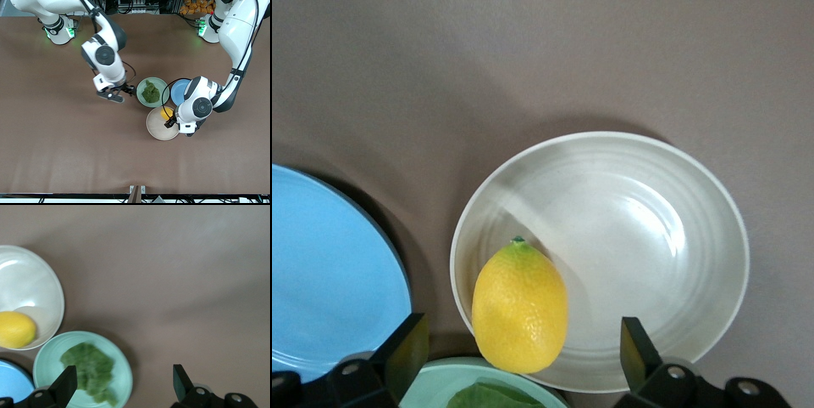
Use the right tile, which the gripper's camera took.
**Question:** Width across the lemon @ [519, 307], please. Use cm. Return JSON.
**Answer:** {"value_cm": 6.0}

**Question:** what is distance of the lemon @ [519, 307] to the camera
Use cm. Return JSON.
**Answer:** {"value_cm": 19.1}

